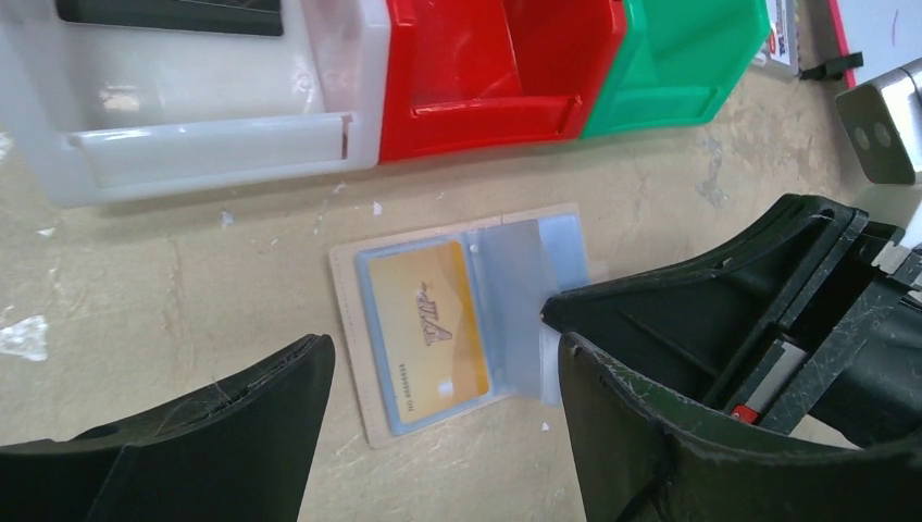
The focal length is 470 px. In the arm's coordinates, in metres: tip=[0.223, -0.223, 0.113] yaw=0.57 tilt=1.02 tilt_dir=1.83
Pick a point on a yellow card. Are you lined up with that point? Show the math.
Yellow card: pixel (421, 283)
Spot straight below the gripper: (362, 334)
Gap right in the picture ≈ 0.030 m
Gap up in the picture ≈ 0.027 m
Picture right, in the arm's axes = (cos(yaw), sin(yaw)) = (cos(0.57), sin(0.57)) = (0.842, 0.540)
Picture up, in the arm's axes = (-sin(yaw), cos(yaw)) = (-0.540, 0.842)
Move = gap right * picture right + gap up * picture up = 0.030 * (0.842, 0.540) + 0.027 * (-0.540, 0.842) = (0.011, 0.039) m
New position = tip + move = (0.223, -0.223) + (0.011, 0.039) = (0.234, -0.184) m
Length of the move = sqrt(0.011^2 + 0.039^2) = 0.041 m
Lined up (within 0.02 m)? 0.041 >= 0.02, so no
